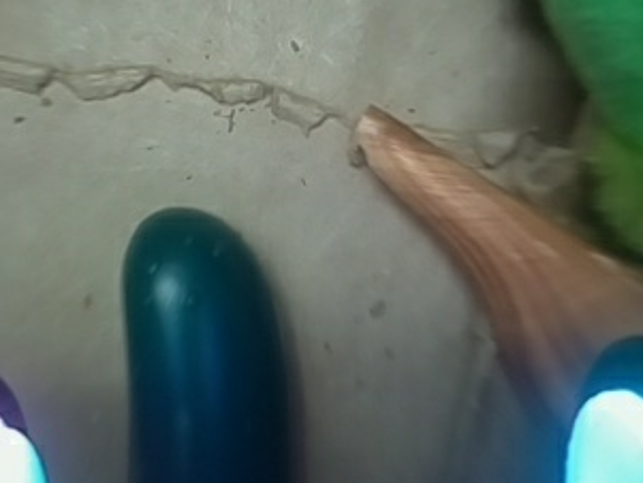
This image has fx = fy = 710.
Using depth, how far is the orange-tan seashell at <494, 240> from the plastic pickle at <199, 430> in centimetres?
4.9 cm
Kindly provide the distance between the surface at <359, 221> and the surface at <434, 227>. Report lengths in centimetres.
1.2 cm
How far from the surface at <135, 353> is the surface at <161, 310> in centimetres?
0.8 cm
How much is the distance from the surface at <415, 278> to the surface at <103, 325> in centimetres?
5.1 cm
